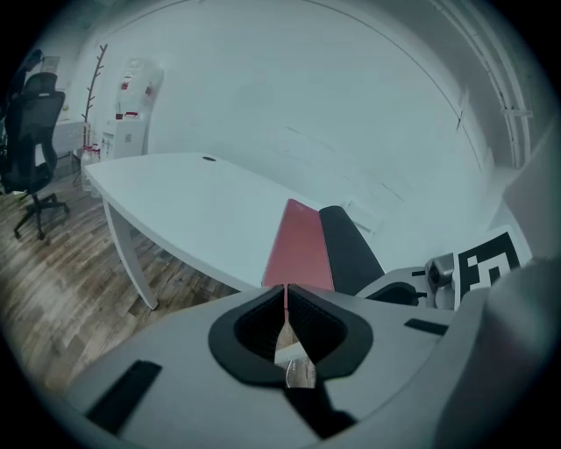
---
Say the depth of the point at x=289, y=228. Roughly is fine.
0.31 m
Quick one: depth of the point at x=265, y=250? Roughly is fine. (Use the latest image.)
0.22 m
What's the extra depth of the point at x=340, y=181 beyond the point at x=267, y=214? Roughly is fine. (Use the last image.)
0.48 m
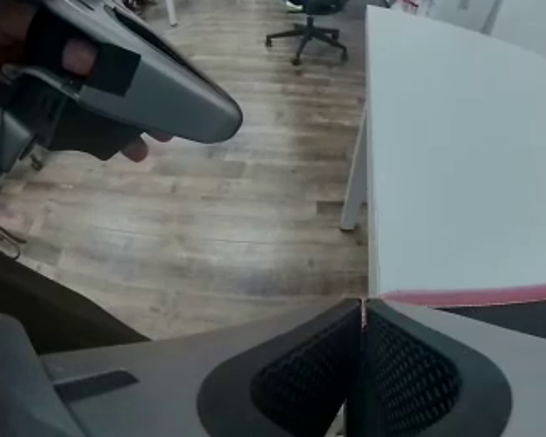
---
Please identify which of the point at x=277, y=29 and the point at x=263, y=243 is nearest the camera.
the point at x=263, y=243
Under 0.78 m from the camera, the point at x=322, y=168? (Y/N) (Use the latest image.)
N
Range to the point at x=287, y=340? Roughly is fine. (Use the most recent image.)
0.08 m
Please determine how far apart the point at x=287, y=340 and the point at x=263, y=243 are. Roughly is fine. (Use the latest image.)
0.91 m
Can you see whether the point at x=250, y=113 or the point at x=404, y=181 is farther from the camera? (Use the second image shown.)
the point at x=250, y=113
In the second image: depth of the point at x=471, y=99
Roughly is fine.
0.20 m
